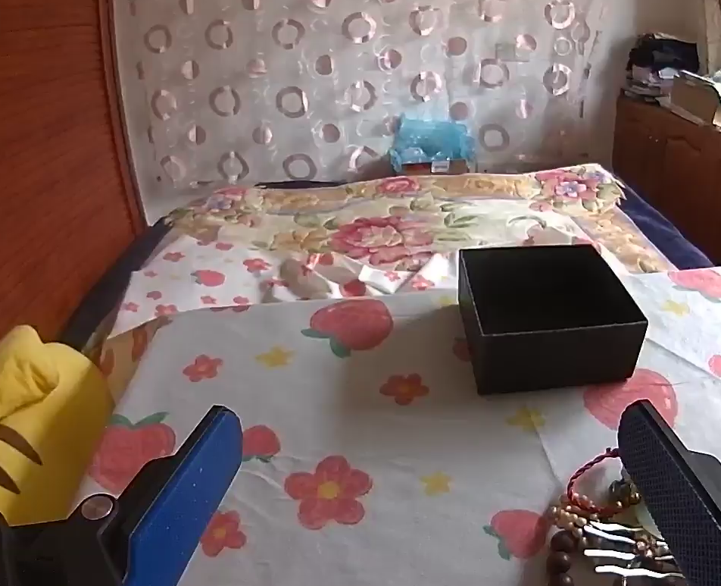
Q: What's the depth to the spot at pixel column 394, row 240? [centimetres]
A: 120.8 centimetres.
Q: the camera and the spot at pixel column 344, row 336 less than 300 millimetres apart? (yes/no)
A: No.
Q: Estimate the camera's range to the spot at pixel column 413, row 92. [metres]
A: 2.015 metres.
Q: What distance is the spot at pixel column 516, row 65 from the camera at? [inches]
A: 74.7 inches.
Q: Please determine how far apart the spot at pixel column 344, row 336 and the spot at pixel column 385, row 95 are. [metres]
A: 1.862 metres.
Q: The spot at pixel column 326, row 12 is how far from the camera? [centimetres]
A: 179.8 centimetres.
